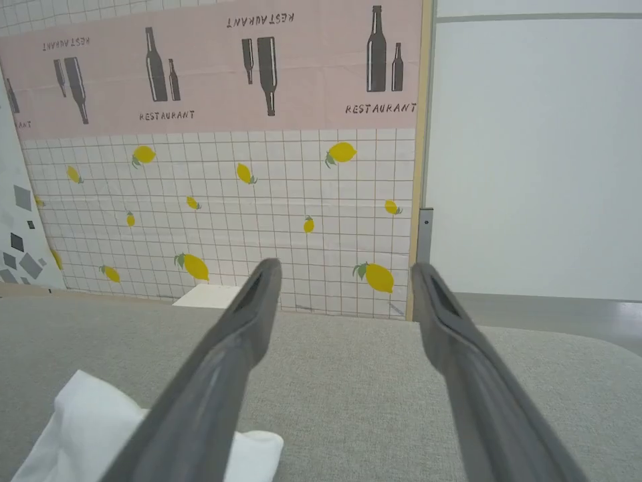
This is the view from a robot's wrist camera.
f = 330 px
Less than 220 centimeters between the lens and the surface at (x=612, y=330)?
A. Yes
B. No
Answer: A.
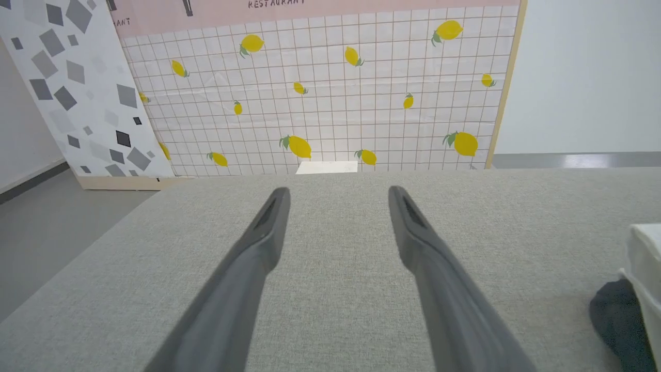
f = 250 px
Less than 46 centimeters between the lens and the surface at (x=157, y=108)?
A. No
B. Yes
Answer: A.
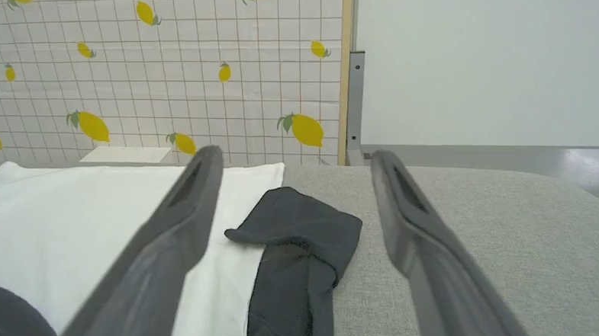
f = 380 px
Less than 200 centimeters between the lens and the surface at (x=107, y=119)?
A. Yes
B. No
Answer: A.
